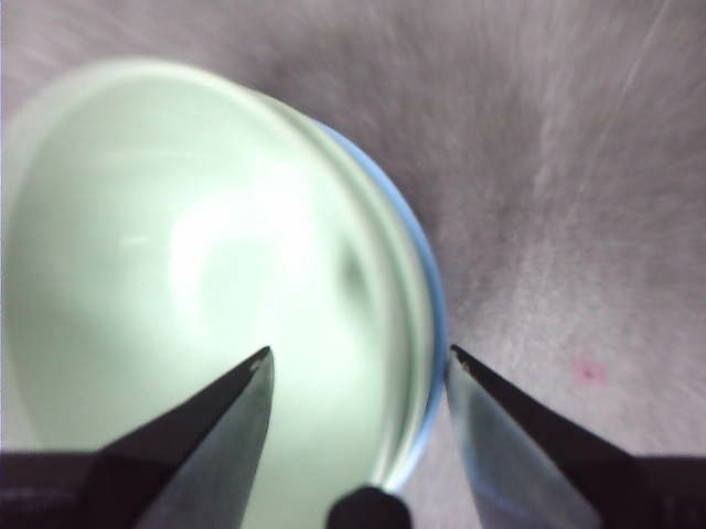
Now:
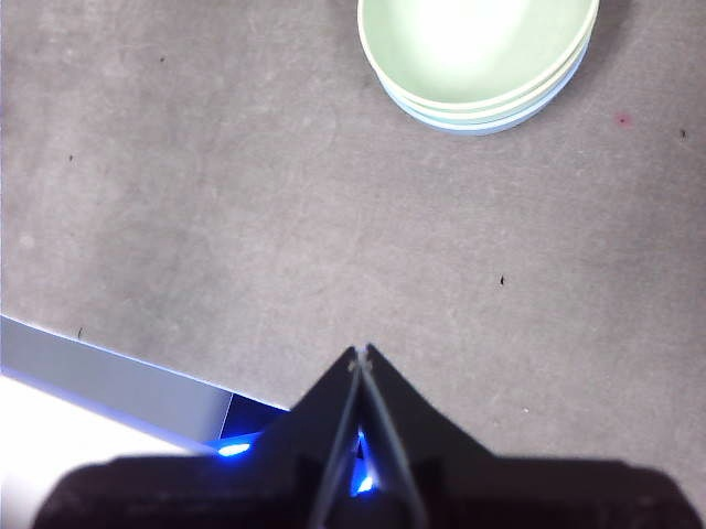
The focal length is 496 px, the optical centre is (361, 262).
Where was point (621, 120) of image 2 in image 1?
[586, 372]
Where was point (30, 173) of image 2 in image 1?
out of view
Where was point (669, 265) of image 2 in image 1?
out of view
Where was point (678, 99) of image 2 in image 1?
[690, 315]
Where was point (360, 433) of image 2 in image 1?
on the gripper
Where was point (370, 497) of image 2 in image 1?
on the gripper
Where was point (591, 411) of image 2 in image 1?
out of view
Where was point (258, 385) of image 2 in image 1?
out of view
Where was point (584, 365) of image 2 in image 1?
out of view
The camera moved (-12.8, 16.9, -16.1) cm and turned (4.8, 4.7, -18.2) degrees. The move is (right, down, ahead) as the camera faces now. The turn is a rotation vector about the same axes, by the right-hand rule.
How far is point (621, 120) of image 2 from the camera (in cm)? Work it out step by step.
Match in image 1: (586, 372)
Lens distortion: small
Without the rotation = (586, 372) rotated by (-4.8, -4.7, 18.2) degrees = (493, 471)
Shift in y = 471 - 120 = 351 px
Pixels from centre = 471 - 262 = 209 px
Depth = (focal length · move down - pixels from centre · move ahead) / shift = (496 · 16.9 - 209 · (-16.1)) / 351 = (8382.4 - (-3364.9)) / 351 = 11747.3 / 351 = 33.5 cm
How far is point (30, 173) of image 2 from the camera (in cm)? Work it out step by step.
Match in image 1: out of view, so can't triangulate
Depth by eye ≈ 46.6 cm
